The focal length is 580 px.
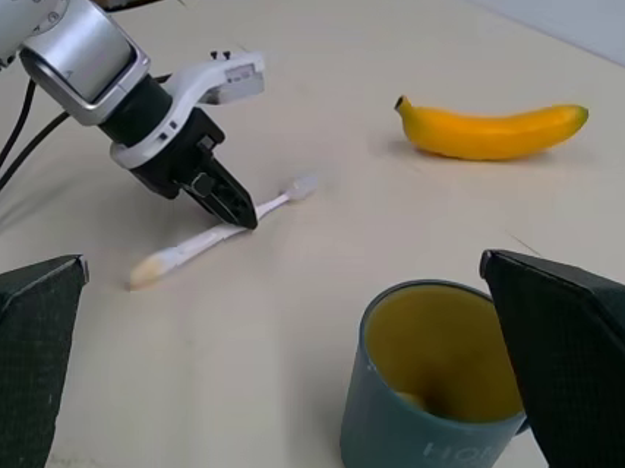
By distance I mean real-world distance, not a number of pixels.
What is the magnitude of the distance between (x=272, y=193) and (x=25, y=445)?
42.1 centimetres

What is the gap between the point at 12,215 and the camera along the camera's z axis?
1.454ft

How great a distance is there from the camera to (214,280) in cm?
41.0

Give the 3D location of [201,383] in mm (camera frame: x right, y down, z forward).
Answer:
(-67, 89, 342)

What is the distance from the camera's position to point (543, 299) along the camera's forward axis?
0.086 meters

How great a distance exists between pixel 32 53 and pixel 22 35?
0.012 m

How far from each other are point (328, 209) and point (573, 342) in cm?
40.1

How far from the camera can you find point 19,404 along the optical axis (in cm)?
7.1

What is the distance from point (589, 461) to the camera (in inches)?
3.00

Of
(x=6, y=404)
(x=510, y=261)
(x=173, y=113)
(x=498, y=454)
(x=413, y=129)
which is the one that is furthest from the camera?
(x=413, y=129)

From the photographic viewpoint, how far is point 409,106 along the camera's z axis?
515 millimetres

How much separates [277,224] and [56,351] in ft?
1.232

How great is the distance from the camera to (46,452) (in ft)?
0.272

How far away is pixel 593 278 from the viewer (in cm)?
8.3

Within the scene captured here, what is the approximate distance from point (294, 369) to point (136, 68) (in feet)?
0.670

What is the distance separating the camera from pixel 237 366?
13.92 inches

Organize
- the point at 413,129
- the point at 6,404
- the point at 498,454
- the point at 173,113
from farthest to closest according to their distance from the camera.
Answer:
1. the point at 413,129
2. the point at 173,113
3. the point at 498,454
4. the point at 6,404

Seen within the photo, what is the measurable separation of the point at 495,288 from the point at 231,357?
0.275m

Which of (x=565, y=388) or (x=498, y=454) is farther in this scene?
(x=498, y=454)

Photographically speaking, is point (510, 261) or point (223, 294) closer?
point (510, 261)

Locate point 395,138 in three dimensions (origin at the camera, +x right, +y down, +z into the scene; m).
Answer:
(0.081, -0.094, 0.571)

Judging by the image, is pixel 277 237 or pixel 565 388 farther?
pixel 277 237

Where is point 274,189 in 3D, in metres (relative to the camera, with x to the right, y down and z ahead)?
(-0.033, -0.039, 0.495)
